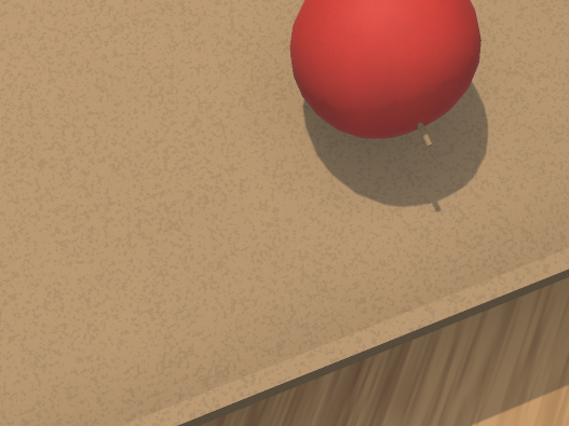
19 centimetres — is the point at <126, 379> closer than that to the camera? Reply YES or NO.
NO
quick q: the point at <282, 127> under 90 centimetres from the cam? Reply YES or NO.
YES
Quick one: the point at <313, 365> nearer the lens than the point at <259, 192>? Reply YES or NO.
YES
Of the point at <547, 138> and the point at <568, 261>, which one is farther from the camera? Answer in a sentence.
Out of the point at <568, 261> and the point at <547, 138>, the one further from the camera is the point at <547, 138>.
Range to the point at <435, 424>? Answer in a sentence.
The distance from the camera to the point at <435, 424> is 39.7 centimetres.
